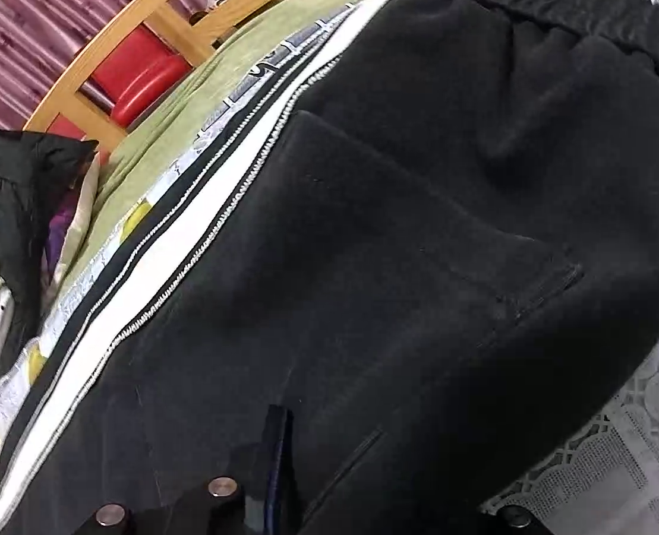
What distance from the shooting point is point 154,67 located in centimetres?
135.5

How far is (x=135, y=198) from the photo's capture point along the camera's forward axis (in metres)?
0.412

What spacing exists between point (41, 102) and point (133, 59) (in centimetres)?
112.7

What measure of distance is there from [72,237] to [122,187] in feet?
0.366

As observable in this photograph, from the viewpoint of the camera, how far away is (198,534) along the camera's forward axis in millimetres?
55

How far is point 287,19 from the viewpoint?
1.754ft

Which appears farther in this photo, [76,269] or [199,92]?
[199,92]

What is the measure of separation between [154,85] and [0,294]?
1217 millimetres

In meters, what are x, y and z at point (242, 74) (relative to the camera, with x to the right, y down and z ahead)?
(-0.117, -0.279, 0.460)

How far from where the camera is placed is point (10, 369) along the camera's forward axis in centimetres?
38.5

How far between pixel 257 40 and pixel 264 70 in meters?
0.328

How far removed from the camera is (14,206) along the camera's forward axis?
412 millimetres

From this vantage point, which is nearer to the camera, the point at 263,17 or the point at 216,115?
the point at 216,115

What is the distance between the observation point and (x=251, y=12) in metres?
0.669

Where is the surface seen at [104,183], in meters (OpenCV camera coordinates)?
(-0.431, -0.180, 0.606)

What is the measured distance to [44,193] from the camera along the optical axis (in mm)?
460

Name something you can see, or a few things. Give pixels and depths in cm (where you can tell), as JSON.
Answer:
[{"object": "back pocket", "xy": [425, 229]}, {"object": "wooden bed rail", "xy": [164, 15]}, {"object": "red chair", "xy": [140, 75], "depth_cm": 141.1}]
